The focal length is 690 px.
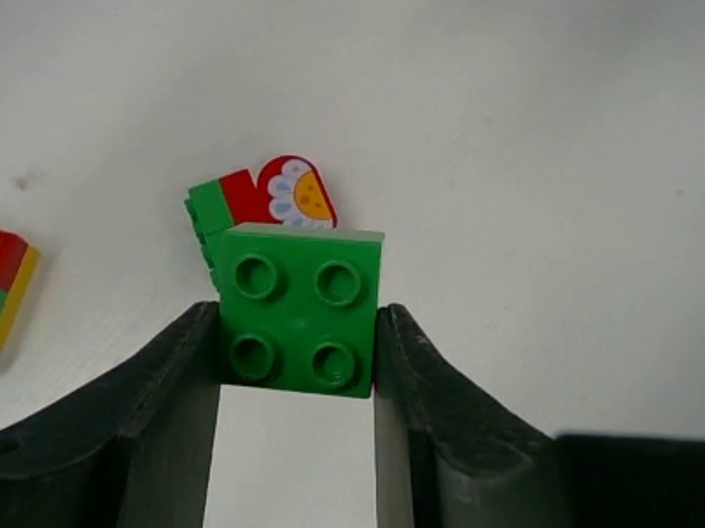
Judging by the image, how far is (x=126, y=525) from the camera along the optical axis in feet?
0.241

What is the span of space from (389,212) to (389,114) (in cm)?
7.0

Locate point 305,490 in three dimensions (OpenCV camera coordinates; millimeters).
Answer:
(-27, 126, 384)

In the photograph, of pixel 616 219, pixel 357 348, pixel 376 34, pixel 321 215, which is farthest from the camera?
pixel 376 34

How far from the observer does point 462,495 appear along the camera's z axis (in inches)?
2.02

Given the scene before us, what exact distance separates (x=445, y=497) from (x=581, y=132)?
0.436m

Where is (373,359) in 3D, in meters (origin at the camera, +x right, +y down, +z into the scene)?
(0.004, 0.018, 0.130)

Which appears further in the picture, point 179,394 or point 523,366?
point 523,366

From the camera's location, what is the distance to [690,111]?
468 millimetres

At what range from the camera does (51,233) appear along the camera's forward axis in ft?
1.370

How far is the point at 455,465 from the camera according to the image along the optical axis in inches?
2.53

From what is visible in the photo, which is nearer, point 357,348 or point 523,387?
point 357,348

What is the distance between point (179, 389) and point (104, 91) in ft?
1.308

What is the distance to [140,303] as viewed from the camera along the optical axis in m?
0.409

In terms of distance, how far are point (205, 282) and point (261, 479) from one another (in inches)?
4.74

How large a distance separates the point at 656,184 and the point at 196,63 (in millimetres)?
315

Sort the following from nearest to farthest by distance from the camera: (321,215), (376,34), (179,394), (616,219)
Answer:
(179,394) → (321,215) → (616,219) → (376,34)

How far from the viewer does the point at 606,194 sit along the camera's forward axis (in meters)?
0.446

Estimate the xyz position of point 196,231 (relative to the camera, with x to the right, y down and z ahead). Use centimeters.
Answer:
(-9.2, -1.9, 39.8)

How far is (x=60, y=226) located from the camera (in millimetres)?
419

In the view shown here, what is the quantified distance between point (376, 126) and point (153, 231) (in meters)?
0.160

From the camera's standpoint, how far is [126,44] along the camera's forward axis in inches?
18.08

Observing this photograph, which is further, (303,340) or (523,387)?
(523,387)
